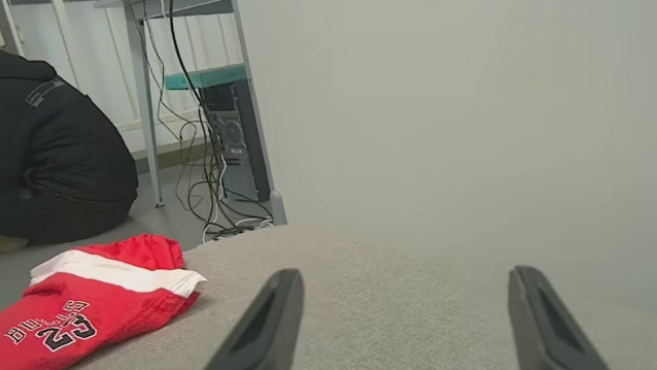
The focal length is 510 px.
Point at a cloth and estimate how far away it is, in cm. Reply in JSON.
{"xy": [48, 147], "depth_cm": 168.6}
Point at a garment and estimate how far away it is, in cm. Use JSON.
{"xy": [39, 216], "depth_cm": 172.2}
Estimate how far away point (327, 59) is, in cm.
94.2
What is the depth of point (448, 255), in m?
0.890
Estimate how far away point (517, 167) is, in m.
0.726
